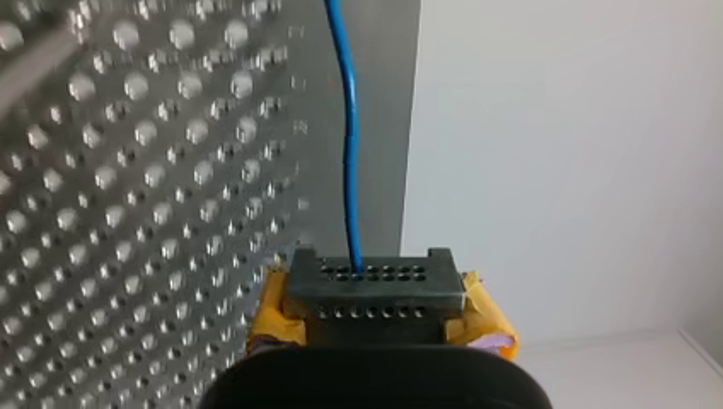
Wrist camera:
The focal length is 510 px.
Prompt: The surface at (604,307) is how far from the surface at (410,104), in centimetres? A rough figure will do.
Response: Approximately 116 centimetres.

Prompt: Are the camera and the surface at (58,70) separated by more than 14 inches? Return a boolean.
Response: False

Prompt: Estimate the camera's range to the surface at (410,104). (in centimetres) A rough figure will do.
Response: Approximately 22 centimetres.

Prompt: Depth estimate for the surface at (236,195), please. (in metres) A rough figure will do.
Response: Approximately 0.23 metres.

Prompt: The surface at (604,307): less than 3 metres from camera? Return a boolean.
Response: True

